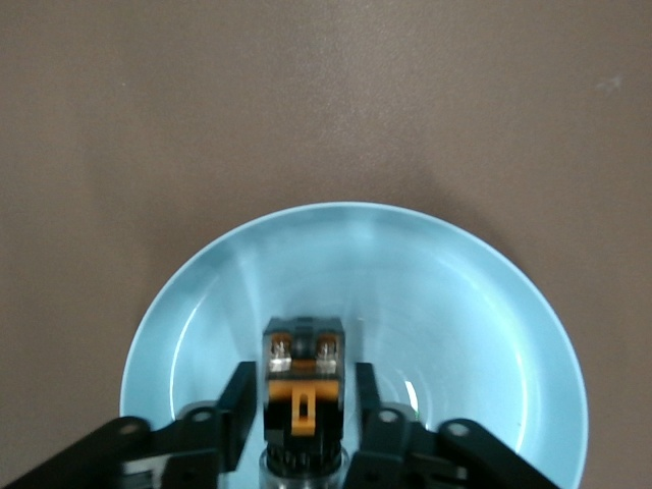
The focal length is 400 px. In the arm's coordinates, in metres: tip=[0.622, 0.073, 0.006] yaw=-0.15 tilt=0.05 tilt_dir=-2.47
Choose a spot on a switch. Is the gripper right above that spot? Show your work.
Switch: pixel (305, 391)
Where the gripper would land: (304, 398)
Error right in the picture: about 0.005 m
Error up in the picture: about 0.020 m
Picture right, in the arm's axes = (cos(yaw), sin(yaw)) = (cos(-0.15), sin(-0.15)) = (0.989, -0.149)
Picture up, in the arm's axes = (-sin(yaw), cos(yaw)) = (0.149, 0.989)
Move = error right * picture right + error up * picture up = 0.005 * (0.989, -0.149) + 0.020 * (0.149, 0.989) = (0.008, 0.019) m
New position = tip + move = (0.622, 0.073) + (0.008, 0.019) = (0.630, 0.092) m
Distance to move = sqrt(0.008^2 + 0.019^2) = 0.021 m
Lined up (within 0.02 m)? 0.021 >= 0.02, so no
